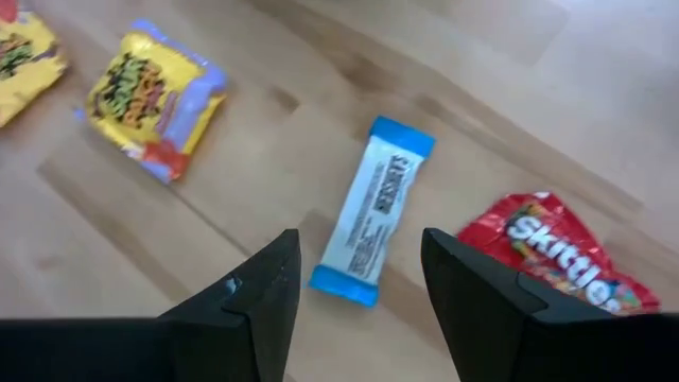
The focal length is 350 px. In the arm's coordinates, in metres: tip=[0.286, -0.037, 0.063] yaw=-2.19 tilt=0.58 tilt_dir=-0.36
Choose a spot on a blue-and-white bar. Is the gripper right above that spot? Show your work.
Blue-and-white bar: at (371, 213)
Where the gripper would land: (380, 251)
Offset right in the picture ≈ -0.004 m
Offset up in the picture ≈ 0.018 m
Picture right, in the arm's axes = (cos(yaw), sin(yaw)) = (cos(-2.19), sin(-2.19)) = (-0.580, -0.814)
Picture up, in the arm's axes = (-sin(yaw), cos(yaw)) = (0.814, -0.580)
Move = offset right · picture right + offset up · picture up = -0.004 · (-0.580, -0.814) + 0.018 · (0.814, -0.580) = (0.017, -0.007) m
Target = tip + move = (0.286, -0.037) + (0.017, -0.007) = (0.303, -0.044) m
Length of the move = √(0.017² + (-0.007)²) = 0.018 m
Lined up (within 0.02 m)? 0.018 < 0.02, so yes
